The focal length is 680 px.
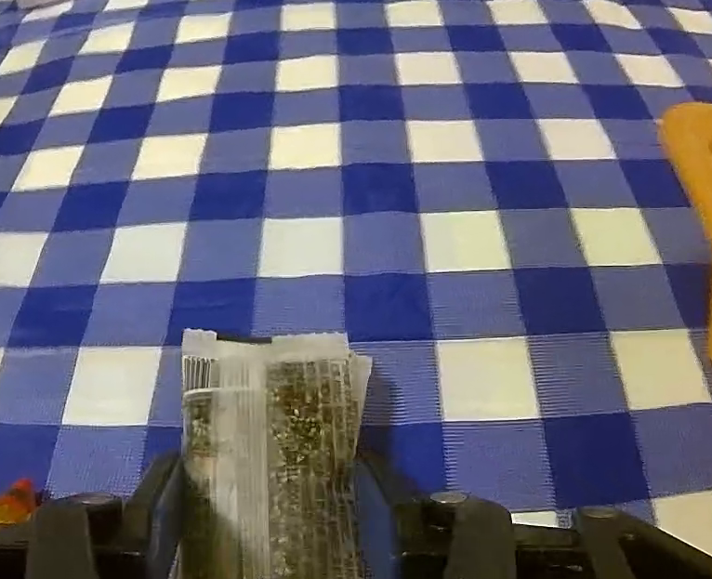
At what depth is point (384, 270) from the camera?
0.744ft

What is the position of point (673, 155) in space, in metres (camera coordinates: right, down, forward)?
(0.080, -0.033, 0.160)

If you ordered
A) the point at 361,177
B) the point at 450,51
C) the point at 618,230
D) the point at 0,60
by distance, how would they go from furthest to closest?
the point at 0,60, the point at 450,51, the point at 361,177, the point at 618,230

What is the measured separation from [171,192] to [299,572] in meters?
0.169

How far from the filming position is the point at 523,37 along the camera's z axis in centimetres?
32.7

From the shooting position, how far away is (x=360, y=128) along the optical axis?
10.97 inches

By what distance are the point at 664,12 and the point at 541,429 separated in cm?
28.5

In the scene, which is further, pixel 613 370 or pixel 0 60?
pixel 0 60

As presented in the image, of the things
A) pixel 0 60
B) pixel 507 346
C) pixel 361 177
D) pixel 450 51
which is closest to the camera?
pixel 507 346

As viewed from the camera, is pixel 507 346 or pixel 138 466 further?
pixel 507 346

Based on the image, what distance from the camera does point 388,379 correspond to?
199 mm

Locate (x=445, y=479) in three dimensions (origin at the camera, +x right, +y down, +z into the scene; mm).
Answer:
(24, 49, 177)

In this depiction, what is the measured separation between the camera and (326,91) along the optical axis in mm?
297

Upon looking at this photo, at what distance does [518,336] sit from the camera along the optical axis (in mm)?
207

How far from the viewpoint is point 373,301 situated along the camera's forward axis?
21.8 centimetres

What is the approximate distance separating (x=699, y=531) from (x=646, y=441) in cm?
3.0

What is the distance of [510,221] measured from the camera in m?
0.240

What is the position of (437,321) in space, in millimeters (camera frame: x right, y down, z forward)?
(25, 10, 212)

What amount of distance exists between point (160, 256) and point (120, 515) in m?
0.149

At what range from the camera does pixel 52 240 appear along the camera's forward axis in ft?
0.800

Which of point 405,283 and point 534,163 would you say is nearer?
point 405,283

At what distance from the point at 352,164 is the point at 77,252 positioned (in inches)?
4.25

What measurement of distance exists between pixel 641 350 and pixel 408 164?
11.3 cm
